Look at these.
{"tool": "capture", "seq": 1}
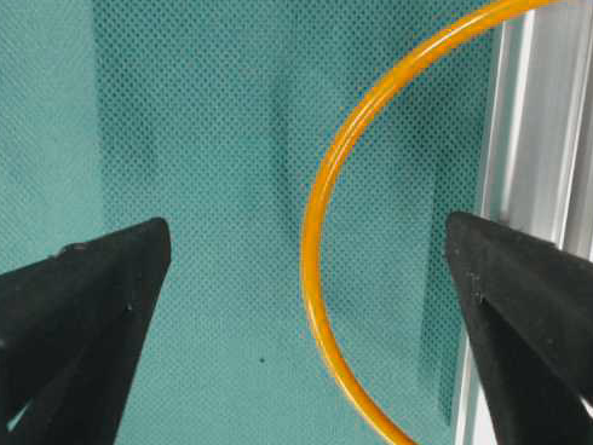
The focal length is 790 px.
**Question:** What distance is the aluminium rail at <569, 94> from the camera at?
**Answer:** Maybe 15.2 cm.

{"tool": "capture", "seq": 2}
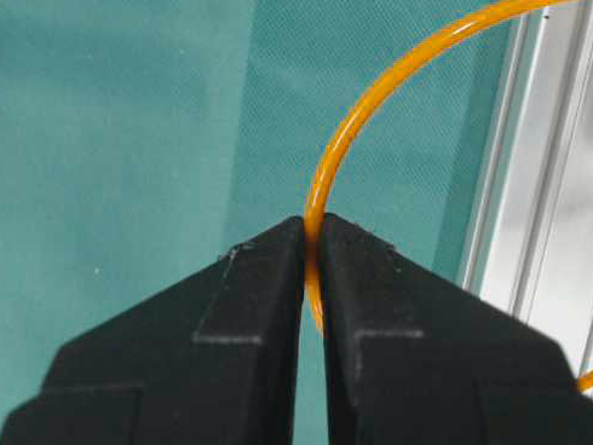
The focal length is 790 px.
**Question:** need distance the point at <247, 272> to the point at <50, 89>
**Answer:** Straight line: 18.2 cm.

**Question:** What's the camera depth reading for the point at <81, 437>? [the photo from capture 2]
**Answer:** Depth: 6.8 cm.

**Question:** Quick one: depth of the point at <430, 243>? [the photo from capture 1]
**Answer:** 19.4 cm.

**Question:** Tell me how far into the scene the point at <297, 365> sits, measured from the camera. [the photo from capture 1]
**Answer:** It's 20.8 cm away.

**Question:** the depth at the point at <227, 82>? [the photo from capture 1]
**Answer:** I'd estimate 18.3 cm.

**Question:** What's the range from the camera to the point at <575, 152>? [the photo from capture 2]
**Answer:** It's roughly 25.8 cm from the lens.

